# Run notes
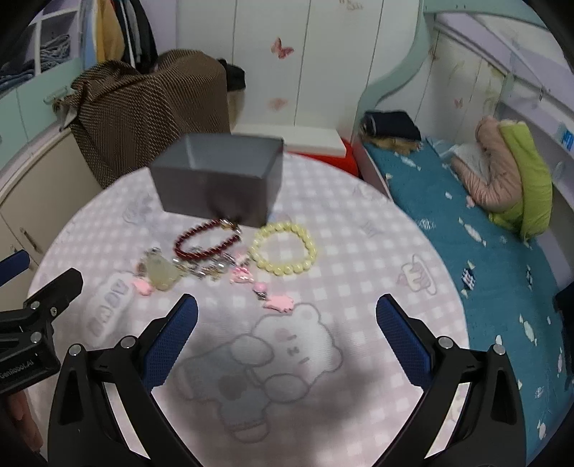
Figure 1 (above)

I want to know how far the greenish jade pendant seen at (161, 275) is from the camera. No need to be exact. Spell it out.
Nineteen centimetres
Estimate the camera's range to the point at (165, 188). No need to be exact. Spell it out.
Twenty-two centimetres
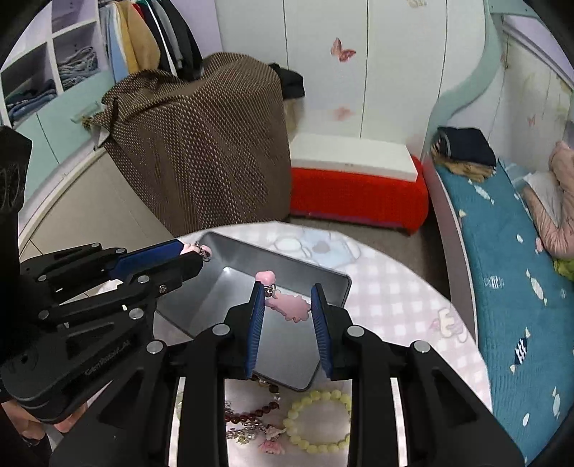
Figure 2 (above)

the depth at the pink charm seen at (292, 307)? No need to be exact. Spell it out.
Twelve centimetres
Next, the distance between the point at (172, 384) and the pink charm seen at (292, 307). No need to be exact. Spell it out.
Eight centimetres
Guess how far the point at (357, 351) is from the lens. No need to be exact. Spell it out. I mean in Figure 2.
Seven centimetres
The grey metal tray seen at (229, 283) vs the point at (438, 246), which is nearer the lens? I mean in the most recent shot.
The grey metal tray seen at (229, 283)
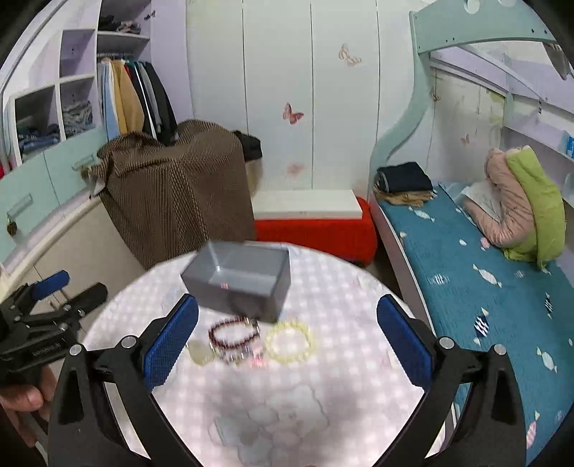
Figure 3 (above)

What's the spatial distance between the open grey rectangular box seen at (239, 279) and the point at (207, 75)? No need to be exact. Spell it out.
One hundred twenty-eight centimetres
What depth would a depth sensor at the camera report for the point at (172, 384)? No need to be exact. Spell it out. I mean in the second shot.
Six centimetres
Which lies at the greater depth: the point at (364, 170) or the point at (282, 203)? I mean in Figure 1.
The point at (364, 170)
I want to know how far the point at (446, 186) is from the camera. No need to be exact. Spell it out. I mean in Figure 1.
Eighty-nine centimetres
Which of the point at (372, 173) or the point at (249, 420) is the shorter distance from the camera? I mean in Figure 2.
The point at (249, 420)
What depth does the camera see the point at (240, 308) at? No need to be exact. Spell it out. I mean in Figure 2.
Nine centimetres
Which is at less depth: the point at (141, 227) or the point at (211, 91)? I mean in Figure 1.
The point at (141, 227)
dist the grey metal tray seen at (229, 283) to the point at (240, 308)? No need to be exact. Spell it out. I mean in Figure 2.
Sixteen centimetres
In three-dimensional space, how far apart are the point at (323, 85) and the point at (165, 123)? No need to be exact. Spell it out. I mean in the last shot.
Ninety-two centimetres
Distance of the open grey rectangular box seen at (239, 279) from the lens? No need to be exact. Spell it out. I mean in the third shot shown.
Thirty-seven centimetres
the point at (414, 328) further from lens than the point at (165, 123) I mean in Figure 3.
No
